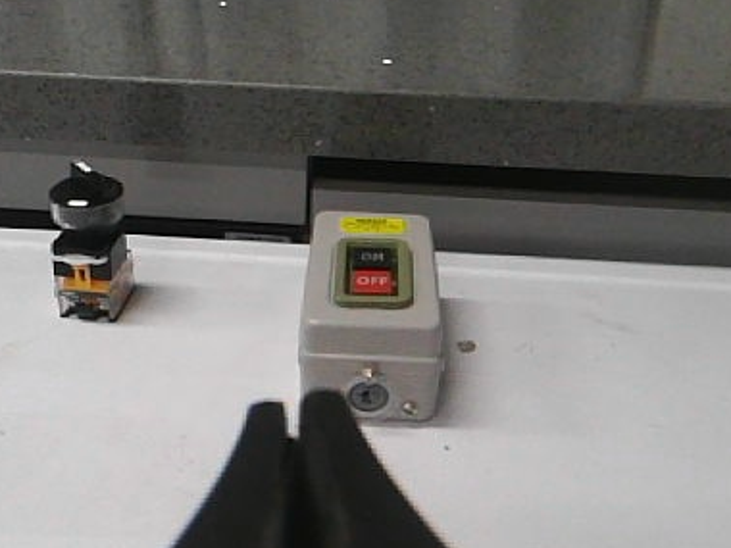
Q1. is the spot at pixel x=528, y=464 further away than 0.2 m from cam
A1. yes

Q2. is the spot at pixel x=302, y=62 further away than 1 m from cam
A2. no

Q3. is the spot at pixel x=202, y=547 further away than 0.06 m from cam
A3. yes

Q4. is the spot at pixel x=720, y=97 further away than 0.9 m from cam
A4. no

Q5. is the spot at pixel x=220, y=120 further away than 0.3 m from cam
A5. yes

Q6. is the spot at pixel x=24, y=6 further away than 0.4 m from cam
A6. yes

